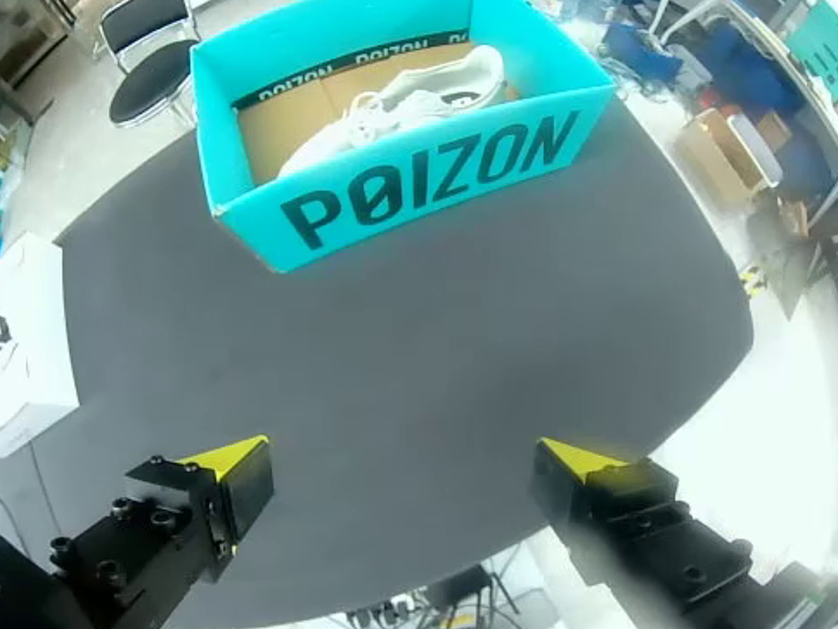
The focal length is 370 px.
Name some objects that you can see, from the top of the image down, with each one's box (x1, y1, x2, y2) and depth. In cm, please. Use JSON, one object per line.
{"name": "blue plastic crate", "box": [603, 23, 682, 83], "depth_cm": 123.5}
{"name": "white sneaker", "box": [279, 45, 504, 177], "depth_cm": 31.3}

